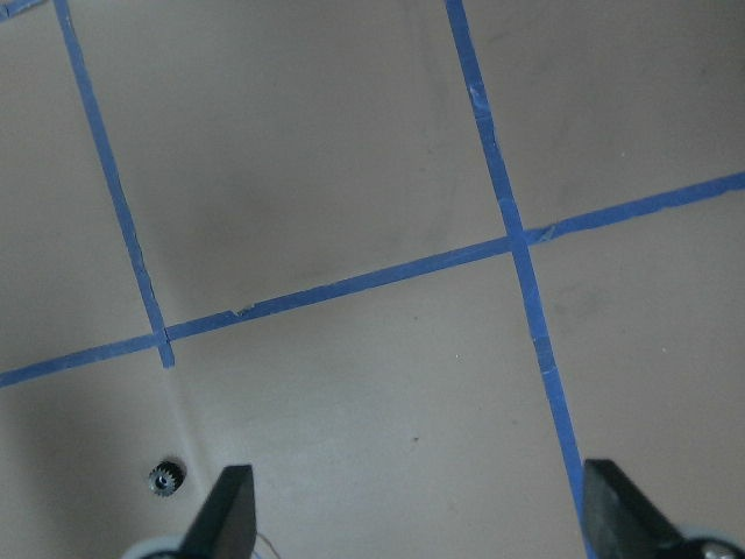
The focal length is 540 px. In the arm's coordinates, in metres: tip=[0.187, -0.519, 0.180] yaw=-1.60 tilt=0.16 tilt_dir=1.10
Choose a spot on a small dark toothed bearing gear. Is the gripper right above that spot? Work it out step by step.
Small dark toothed bearing gear: pixel (167, 476)
Spot straight below the gripper: (436, 355)
Error right in the image ≈ -0.191 m
Error up in the image ≈ -0.087 m
Image right, in the arm's axes = (cos(yaw), sin(yaw)) = (cos(-1.60), sin(-1.60)) = (-0.029, -1.000)
Image up, in the arm's axes = (-sin(yaw), cos(yaw)) = (1.000, -0.029)
Move = error right × image right + error up × image up = -0.191 × (-0.029, -1.000) + (-0.087) × (1.000, -0.029) = (-0.081, 0.194) m
Target = tip + move = (0.187, -0.519) + (-0.081, 0.194) = (0.106, -0.325) m
Distance to move = √((-0.081)² + 0.194²) = 0.210 m
Lined up (within 0.02 m)? 0.210 ≥ 0.02, so no
